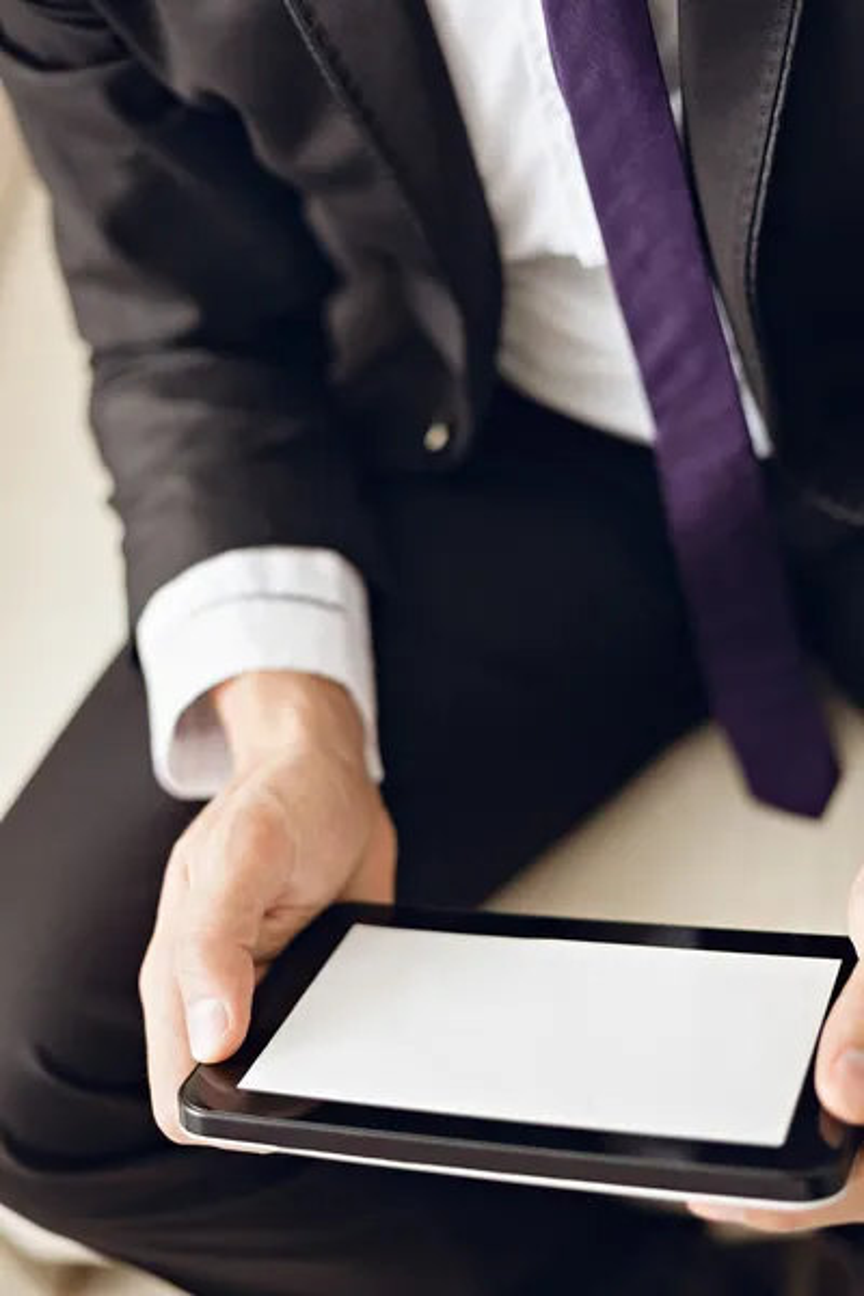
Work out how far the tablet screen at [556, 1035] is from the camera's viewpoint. 791 mm
